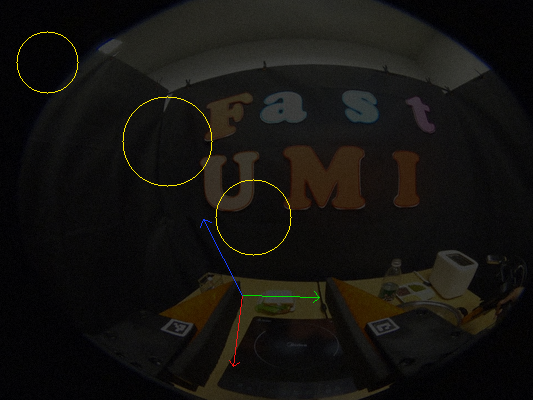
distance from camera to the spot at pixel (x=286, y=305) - 19.4 inches
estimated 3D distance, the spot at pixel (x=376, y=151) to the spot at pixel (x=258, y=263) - 30.7 inches
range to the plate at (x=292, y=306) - 19.6 inches
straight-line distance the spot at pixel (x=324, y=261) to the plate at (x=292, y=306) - 11.8 inches
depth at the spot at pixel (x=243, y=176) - 30.1 inches
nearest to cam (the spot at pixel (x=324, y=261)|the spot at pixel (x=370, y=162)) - the spot at pixel (x=370, y=162)
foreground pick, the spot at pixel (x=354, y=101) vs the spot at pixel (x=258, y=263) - the spot at pixel (x=354, y=101)
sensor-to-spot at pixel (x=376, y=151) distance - 24.0 inches
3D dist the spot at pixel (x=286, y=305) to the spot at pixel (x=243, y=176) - 23.6 inches
